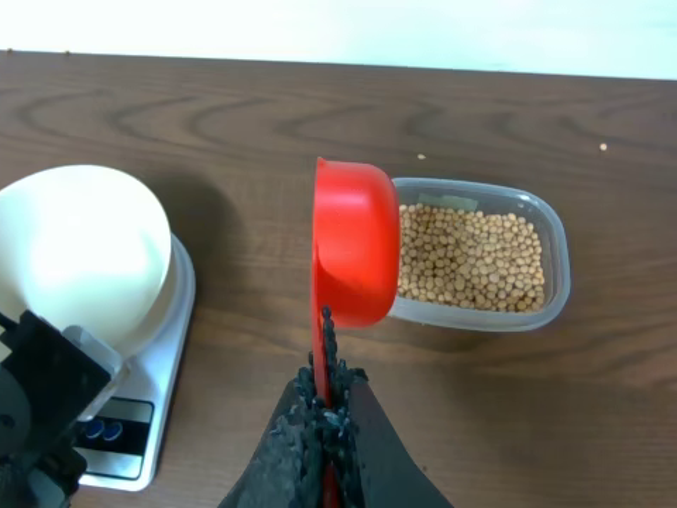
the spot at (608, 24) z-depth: 48.4cm
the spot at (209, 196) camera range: 45.5cm
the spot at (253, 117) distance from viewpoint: 50.4cm
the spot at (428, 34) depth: 50.4cm
